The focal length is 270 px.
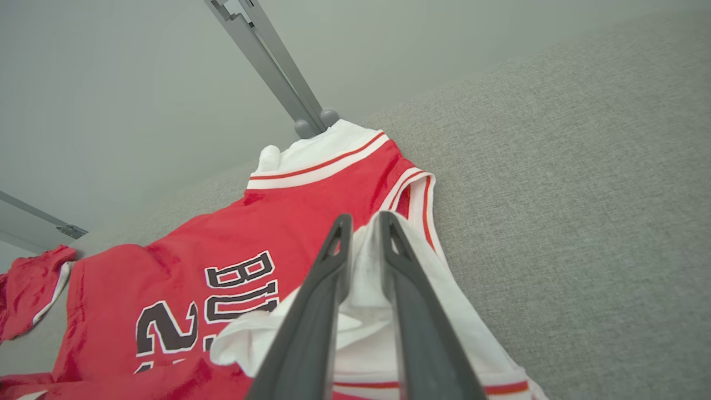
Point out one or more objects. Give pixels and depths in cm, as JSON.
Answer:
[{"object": "grey metal post", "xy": [267, 55], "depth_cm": 52.5}]

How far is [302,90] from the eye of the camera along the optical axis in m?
0.586

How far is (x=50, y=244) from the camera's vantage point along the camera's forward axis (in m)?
0.930

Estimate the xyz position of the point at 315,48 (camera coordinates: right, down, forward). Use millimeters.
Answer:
(-76, -285, 517)

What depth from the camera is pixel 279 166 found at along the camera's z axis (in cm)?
30.3

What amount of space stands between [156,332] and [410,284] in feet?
0.867

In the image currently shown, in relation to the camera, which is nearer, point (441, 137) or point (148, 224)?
point (441, 137)

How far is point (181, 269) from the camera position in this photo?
264 mm

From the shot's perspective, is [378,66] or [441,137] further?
[378,66]

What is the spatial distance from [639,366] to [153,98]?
2.598ft

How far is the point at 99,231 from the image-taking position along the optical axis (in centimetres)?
42.9

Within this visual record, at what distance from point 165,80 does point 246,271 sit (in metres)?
0.532

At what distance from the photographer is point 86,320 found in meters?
0.285

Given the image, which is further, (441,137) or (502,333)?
(441,137)

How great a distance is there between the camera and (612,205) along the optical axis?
16.1 centimetres

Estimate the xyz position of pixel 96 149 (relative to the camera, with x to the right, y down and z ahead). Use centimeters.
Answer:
(-66.9, -12.9, 68.6)

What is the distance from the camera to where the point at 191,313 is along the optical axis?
23.0cm

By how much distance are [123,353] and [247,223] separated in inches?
6.14
